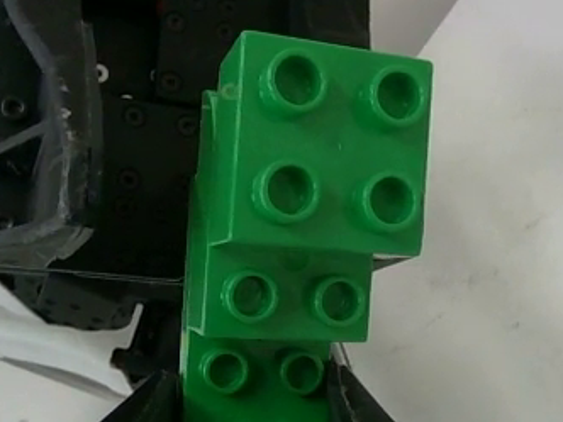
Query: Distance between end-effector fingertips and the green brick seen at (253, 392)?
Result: about 16mm
